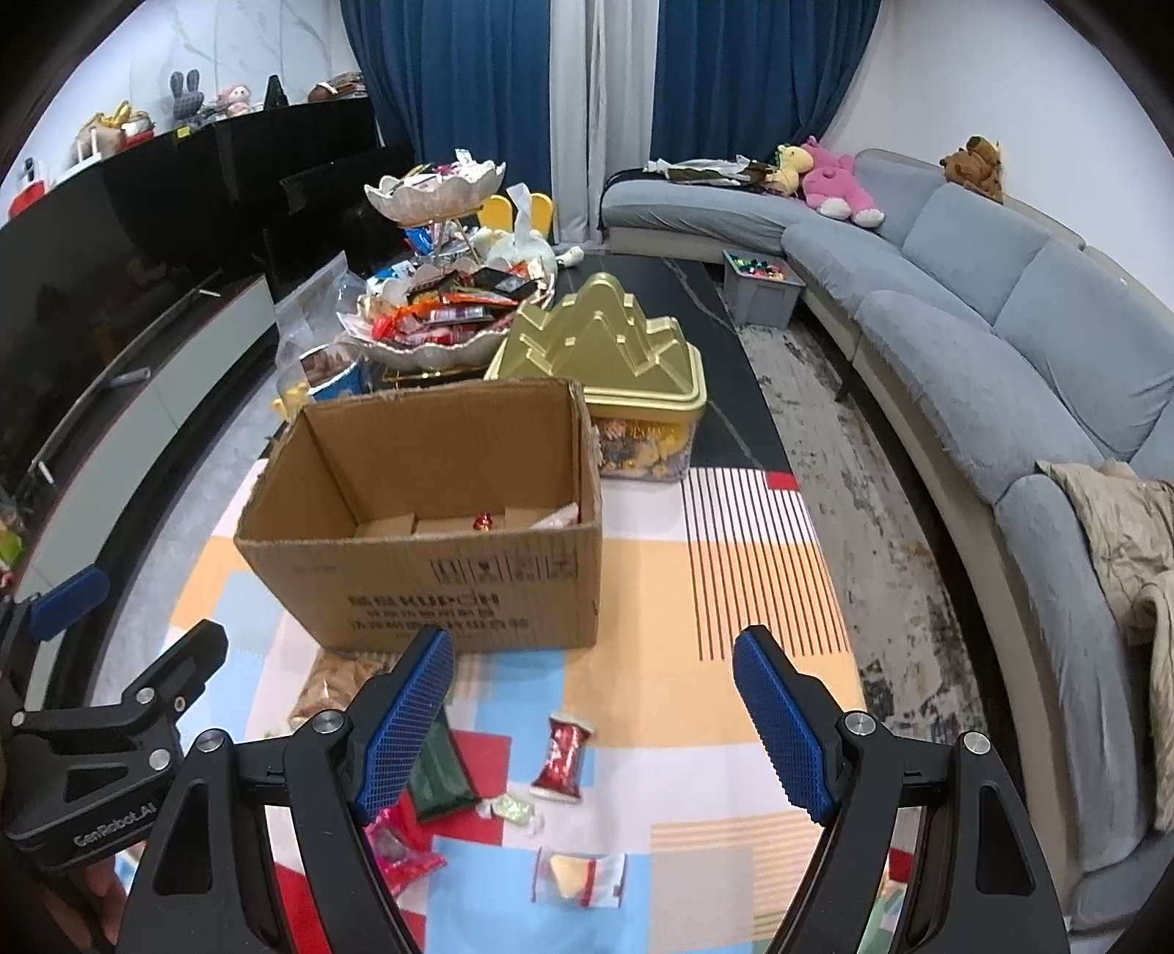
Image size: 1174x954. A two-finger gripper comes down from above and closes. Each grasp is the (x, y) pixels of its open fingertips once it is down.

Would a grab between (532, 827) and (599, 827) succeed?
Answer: No

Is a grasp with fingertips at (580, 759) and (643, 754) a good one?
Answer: No

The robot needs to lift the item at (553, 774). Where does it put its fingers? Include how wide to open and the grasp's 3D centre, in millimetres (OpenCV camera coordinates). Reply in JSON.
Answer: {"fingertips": [[533, 750], [596, 765]], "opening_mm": 45, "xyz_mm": [-20, 178, 284]}

